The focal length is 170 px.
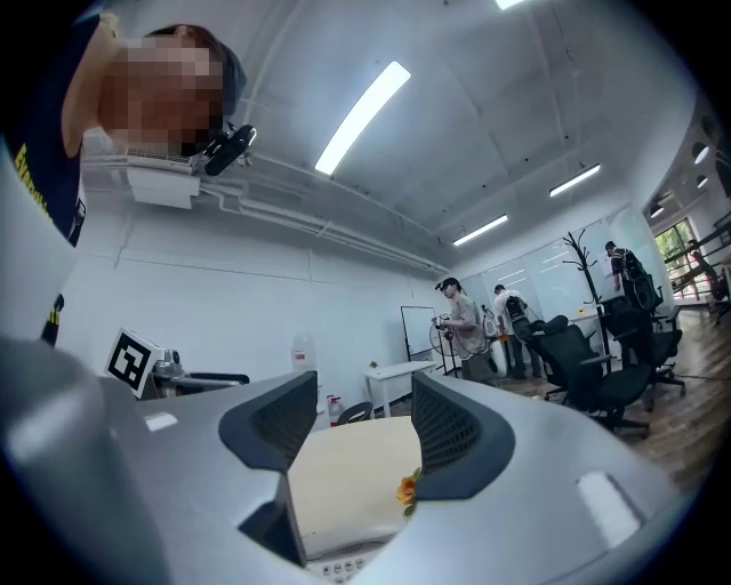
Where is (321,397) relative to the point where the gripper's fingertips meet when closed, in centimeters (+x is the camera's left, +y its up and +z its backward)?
(49.6, -119.6, -168.1)

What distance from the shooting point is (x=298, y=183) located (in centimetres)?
239.6

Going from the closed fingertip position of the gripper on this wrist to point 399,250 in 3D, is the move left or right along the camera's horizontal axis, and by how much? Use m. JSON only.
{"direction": "right", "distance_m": 0.646}

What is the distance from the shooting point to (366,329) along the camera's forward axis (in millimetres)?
2828

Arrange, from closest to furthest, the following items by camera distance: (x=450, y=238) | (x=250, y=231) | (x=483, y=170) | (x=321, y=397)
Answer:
(x=321, y=397)
(x=250, y=231)
(x=483, y=170)
(x=450, y=238)

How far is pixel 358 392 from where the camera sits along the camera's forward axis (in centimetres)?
234.2

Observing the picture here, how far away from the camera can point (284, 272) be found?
2.32m

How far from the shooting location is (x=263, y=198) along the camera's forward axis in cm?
219.7

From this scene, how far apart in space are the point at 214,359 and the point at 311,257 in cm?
191.9

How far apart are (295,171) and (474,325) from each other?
308.4 centimetres

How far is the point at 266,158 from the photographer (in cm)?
138.2

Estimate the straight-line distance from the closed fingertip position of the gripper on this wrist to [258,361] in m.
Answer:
2.21

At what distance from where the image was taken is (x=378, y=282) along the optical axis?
336.6 centimetres

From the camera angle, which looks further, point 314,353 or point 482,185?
point 482,185

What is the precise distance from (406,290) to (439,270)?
1.29 m

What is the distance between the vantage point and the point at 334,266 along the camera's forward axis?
2.85 metres

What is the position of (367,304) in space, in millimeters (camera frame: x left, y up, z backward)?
(-42, -262, -3023)

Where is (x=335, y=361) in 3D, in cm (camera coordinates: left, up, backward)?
(41.9, -102.1, -232.3)

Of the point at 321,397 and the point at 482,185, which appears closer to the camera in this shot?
the point at 321,397

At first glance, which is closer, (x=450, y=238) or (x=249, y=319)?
(x=249, y=319)

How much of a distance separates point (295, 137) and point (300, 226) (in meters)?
1.25

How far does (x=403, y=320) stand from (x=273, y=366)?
7.191 ft

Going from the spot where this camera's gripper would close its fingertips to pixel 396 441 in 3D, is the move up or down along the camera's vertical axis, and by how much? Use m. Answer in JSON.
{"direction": "down", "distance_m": 0.576}

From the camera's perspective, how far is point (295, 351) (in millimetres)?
1912

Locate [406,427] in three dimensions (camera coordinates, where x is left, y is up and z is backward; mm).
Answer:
(-194, -651, -674)

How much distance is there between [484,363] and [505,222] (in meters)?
3.90

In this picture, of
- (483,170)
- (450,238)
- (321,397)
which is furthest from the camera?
(450,238)
